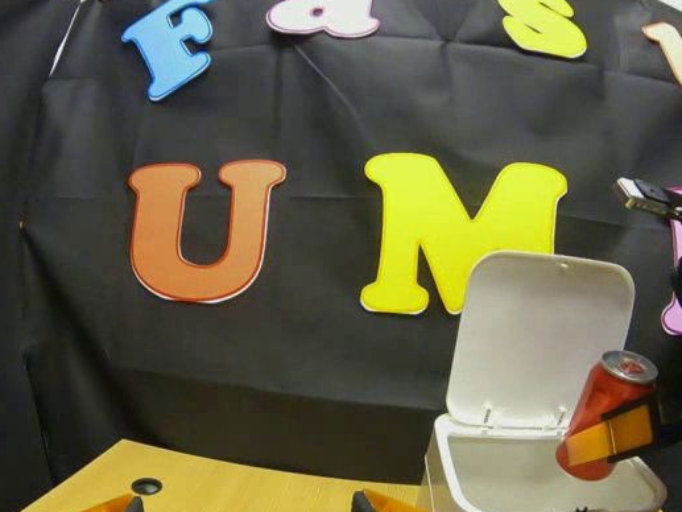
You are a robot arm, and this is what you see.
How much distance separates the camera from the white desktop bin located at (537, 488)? 37.4 centimetres
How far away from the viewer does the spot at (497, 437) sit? 36.3 centimetres
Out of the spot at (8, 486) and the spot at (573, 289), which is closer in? The spot at (573, 289)
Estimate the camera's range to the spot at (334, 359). 64.6 centimetres
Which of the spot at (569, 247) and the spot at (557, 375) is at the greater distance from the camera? The spot at (569, 247)
